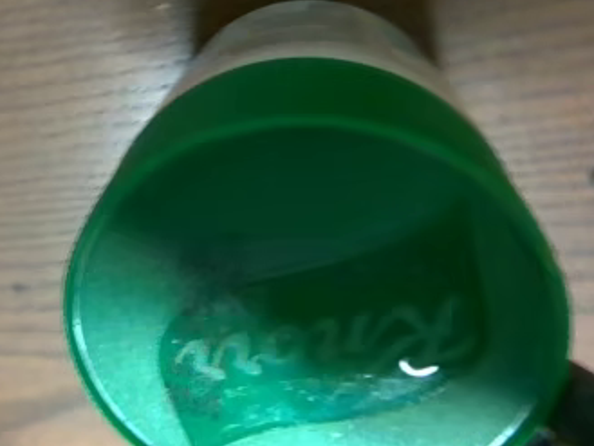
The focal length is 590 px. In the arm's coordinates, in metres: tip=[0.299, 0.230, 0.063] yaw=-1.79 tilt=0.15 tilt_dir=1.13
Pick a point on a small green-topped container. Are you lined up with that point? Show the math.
Small green-topped container: pixel (316, 298)
Going straight down, the gripper lands at: (212, 390)
Error right in the image ~ 0.015 m
Error up in the image ~ 0.027 m
Image right, in the arm's axes = (cos(yaw), sin(yaw)) = (cos(-1.79), sin(-1.79)) = (-0.217, -0.976)
Image up, in the arm's axes = (-sin(yaw), cos(yaw)) = (0.976, -0.217)
Move = error right * image right + error up * image up = 0.015 * (-0.217, -0.976) + 0.027 * (0.976, -0.217) = (0.023, -0.020) m
New position = tip + move = (0.299, 0.230) + (0.023, -0.020) = (0.322, 0.210) m
Distance to move = sqrt(0.023**2 + (-0.020)**2) = 0.030 m
Lined up (within 0.02 m)? 0.030 >= 0.02, so no
